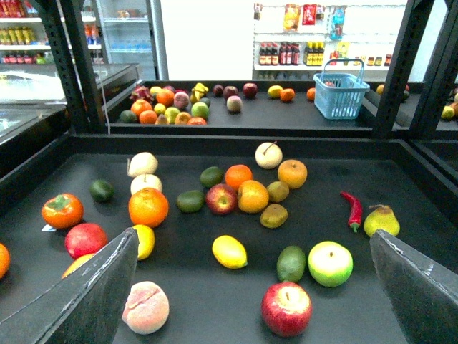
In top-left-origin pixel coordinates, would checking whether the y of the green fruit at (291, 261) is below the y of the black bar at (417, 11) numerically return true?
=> no
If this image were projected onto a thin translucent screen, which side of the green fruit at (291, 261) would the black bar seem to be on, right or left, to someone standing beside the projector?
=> right
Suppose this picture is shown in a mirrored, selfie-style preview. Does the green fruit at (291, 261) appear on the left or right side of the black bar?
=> right
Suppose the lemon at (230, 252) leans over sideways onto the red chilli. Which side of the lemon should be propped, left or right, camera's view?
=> right
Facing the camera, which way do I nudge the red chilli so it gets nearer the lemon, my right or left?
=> right
